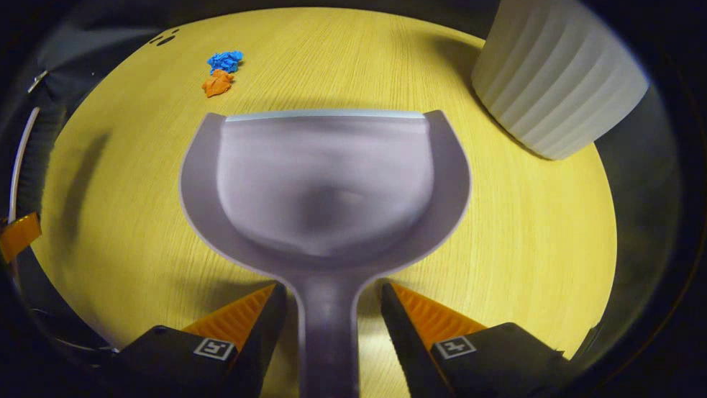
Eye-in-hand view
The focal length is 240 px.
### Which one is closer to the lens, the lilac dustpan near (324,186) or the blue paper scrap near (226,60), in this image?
The lilac dustpan.

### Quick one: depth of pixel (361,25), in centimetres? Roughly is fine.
28 cm.

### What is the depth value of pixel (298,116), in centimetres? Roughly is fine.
16 cm.

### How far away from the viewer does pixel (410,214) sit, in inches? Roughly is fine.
6 in.

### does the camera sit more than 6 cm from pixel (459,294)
Yes.

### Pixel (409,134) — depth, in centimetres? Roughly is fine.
17 cm.

